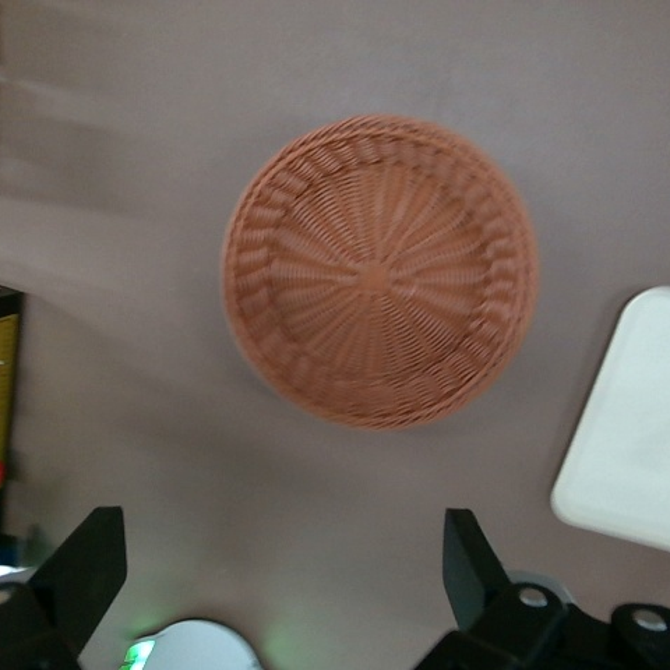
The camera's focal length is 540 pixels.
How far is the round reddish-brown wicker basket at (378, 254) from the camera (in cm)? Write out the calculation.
Actual span ≈ 29.0 cm
Opposite edges: (224, 272), (536, 272)
Span in pixels = 536 - 224 = 312 px
Depth = focal length · actual span / span in pixels = 540 · 29.0 / 312 = 50.2 cm
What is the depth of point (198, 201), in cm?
56.4
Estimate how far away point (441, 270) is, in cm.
53.3
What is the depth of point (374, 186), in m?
0.524
